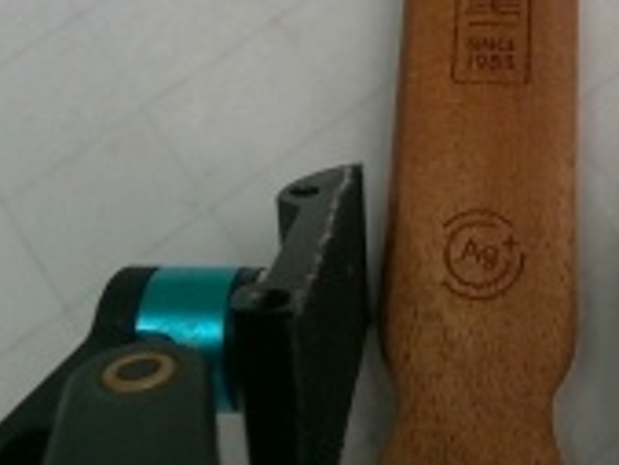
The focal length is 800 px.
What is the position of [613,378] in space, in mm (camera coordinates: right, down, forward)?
(40, 20, 101)

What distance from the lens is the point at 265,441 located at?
0.071 m

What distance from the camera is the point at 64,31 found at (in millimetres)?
130

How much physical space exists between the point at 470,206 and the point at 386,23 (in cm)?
3.6

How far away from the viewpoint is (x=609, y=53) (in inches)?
4.42

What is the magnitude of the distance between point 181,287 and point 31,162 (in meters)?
0.056

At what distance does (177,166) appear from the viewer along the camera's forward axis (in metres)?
0.120

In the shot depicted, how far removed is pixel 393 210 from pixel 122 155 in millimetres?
46

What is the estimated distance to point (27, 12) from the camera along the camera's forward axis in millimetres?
132

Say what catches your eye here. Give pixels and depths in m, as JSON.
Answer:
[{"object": "wooden spatula", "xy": [488, 203], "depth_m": 0.098}]

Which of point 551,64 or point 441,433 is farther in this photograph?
point 551,64

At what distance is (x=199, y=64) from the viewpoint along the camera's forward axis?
0.407 feet

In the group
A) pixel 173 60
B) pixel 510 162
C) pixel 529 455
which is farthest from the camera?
pixel 173 60

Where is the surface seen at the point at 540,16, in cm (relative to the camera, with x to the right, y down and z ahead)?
(3.3, -3.1, 10.8)

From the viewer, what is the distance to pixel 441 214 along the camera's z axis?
3.68 inches

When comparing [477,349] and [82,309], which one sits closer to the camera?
[477,349]

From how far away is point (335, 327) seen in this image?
0.080 meters
